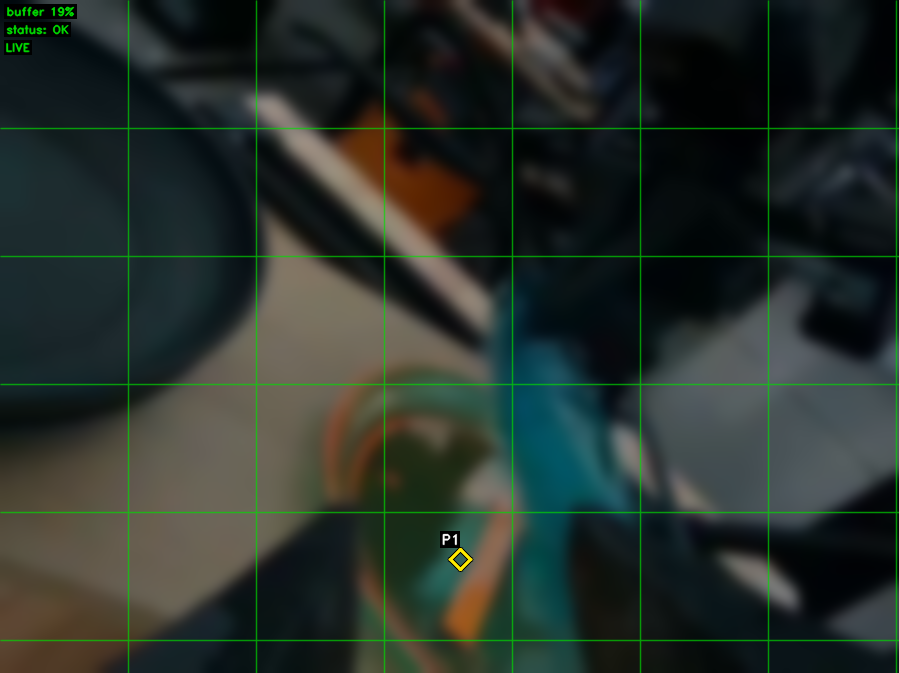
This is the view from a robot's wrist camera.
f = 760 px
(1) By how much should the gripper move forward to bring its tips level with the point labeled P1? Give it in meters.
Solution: ~0.133 meters
